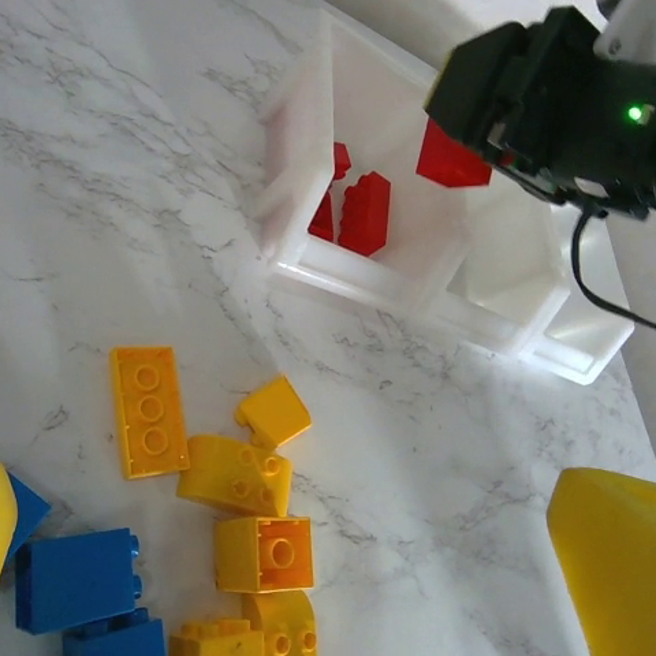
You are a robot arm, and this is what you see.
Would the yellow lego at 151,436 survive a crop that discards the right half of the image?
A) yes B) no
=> A)
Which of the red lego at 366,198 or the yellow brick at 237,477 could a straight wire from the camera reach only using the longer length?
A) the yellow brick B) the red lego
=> B)
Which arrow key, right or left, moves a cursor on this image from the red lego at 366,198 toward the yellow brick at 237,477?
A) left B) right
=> A)
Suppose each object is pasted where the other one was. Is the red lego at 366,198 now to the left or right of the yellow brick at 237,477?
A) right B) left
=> B)
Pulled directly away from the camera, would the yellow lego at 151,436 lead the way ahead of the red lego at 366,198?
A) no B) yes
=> A)
